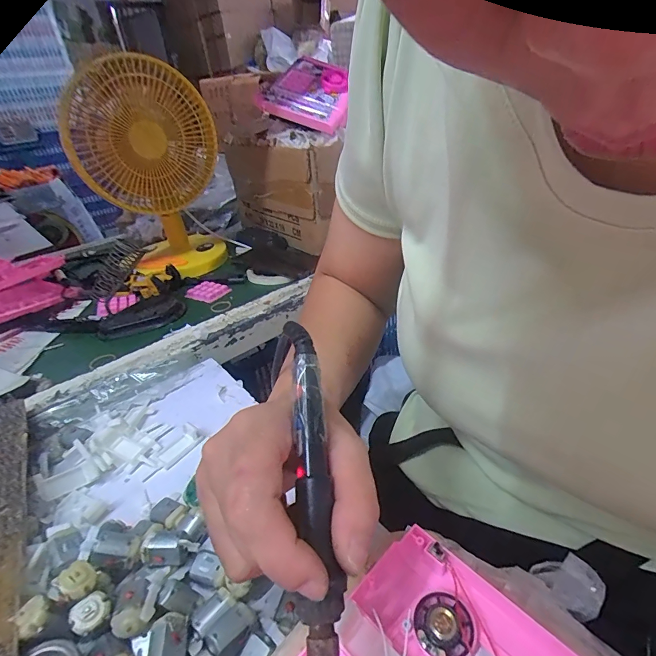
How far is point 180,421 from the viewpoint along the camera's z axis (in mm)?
390

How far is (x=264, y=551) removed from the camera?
0.143 meters

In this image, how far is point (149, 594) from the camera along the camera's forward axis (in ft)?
0.747

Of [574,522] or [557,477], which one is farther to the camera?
[574,522]

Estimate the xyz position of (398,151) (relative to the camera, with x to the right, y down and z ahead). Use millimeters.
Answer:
(46, -115, 253)

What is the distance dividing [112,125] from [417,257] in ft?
1.844

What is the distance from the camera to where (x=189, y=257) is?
709 mm

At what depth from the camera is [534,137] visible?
0.185 metres

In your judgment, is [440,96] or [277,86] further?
[277,86]

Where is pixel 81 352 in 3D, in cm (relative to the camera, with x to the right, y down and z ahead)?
(-31.9, 3.2, 50.5)

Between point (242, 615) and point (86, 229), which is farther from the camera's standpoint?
point (86, 229)

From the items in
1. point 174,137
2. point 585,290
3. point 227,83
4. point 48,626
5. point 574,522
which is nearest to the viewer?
point 585,290

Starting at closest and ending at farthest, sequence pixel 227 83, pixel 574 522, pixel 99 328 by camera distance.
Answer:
1. pixel 574 522
2. pixel 99 328
3. pixel 227 83

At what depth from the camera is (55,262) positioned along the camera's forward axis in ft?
2.344

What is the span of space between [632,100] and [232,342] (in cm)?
48.1

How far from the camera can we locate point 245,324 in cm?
52.4

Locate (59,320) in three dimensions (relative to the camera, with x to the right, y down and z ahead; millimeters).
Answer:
(-406, -11, 591)

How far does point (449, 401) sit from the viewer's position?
250 mm

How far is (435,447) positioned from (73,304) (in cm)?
59.8

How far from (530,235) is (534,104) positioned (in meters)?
0.060

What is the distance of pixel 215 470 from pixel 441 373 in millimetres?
145

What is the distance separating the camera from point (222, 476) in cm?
17.2

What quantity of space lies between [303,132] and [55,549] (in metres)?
0.635
